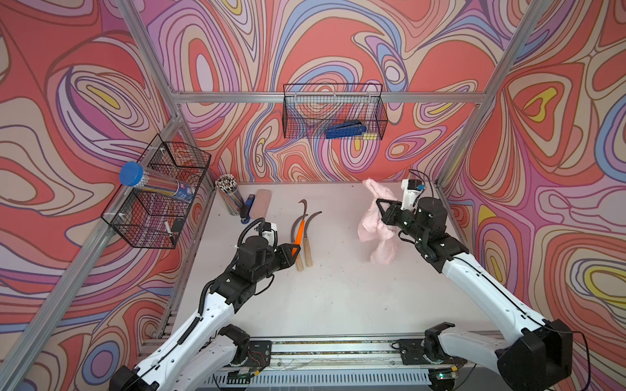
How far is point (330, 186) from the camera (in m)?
1.245
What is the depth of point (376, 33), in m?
0.782
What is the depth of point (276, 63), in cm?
84.7
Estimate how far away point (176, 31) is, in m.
0.758
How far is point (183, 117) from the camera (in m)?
0.967
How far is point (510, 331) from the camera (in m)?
0.426
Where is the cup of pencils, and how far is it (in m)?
(227, 185), 0.966 m
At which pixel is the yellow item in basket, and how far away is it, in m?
(367, 137), 0.860 m
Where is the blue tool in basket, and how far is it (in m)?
(357, 128), 0.875 m
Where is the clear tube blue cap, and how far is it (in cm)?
(132, 174), 63.5 cm
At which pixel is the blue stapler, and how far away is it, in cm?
(250, 198), 111.7 cm
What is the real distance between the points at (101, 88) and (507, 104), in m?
1.246
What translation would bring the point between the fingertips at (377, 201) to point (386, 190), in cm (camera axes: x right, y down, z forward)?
2.4, -3.5, -1.6
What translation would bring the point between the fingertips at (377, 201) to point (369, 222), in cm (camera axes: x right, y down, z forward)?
-3.1, 6.4, -3.0
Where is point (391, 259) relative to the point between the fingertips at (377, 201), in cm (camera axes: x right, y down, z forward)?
5.4, 19.2, 3.1
